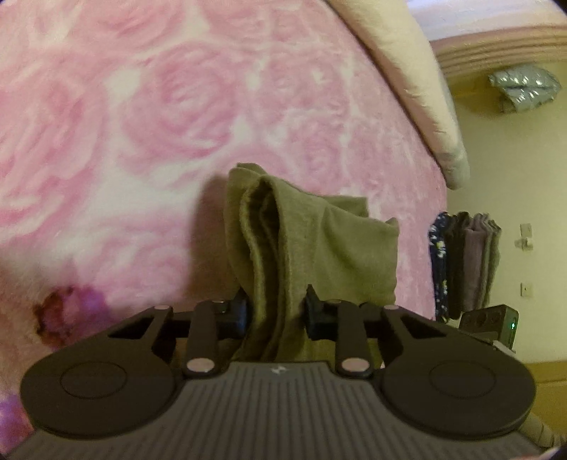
Operator: What's the depth to the cream pillow at (x=418, y=88) in centimetres? Answer in JSON.
Robot: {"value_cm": 54.8}
Operator: Camera-to-pink rose-patterned blanket at (x=142, y=124) range in centimetres? Answer in JSON.
Robot: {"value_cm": 15.0}
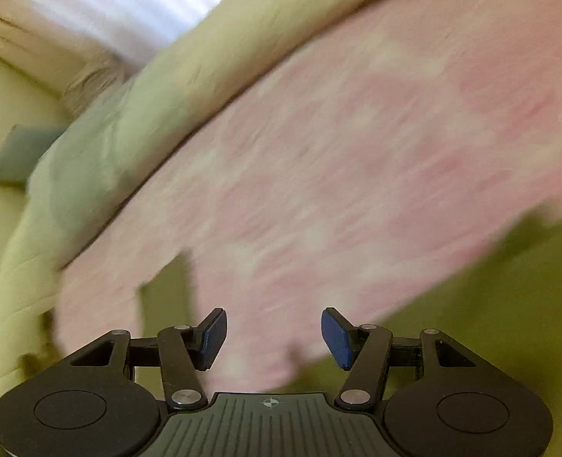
Operator: What's the depth to the bedspread at (x=328, y=152) in centimetres? Answer in JSON.
Robot: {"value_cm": 26.8}
Operator: Camera-to-pixel (x=170, y=124) range in centimetres? Answer in JSON.
Robot: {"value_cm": 49.2}
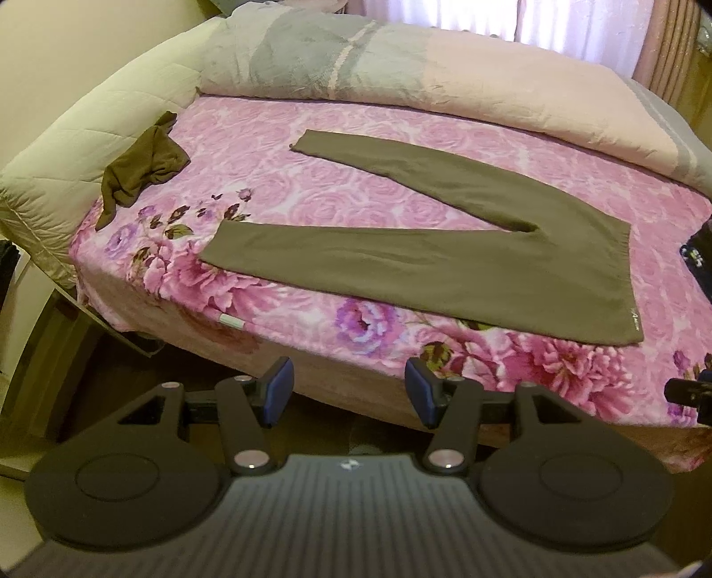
Operator: What's the depth to the pink flowered bedspread at (x=311, y=177) in centimetres? Answer in JSON.
Robot: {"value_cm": 72.4}
Operator: Camera-to-padded cream headboard at (x=89, y=116) range in centimetres? Answer in JSON.
Robot: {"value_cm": 73.6}
